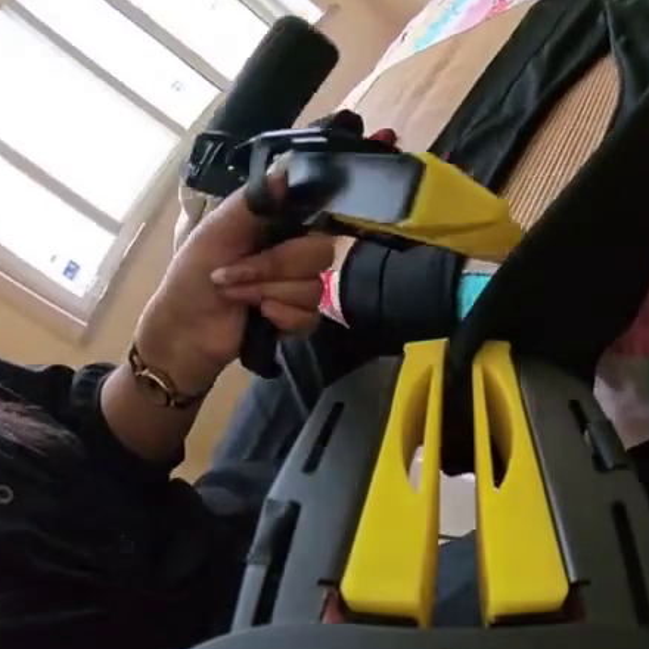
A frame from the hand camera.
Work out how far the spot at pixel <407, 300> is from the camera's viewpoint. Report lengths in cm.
47

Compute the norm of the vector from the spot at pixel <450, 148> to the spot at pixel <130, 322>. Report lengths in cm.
163

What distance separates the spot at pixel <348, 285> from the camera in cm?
58

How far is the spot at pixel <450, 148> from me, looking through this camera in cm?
58

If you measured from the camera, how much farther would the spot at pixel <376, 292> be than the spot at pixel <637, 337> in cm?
28

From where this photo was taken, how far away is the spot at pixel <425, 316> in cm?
44

